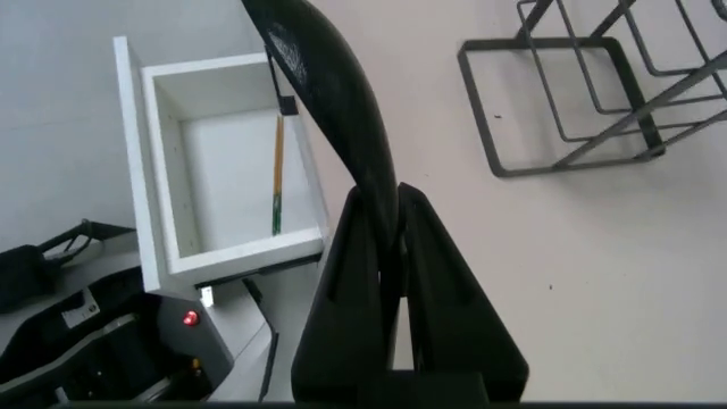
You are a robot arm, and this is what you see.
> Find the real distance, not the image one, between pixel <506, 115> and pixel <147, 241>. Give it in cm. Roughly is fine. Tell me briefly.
Around 44 centimeters, point to point.
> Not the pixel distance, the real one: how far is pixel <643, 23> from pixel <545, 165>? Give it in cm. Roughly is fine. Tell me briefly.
It comes to 22 centimeters.
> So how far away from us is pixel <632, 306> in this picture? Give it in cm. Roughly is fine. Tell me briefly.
Around 27 centimeters.
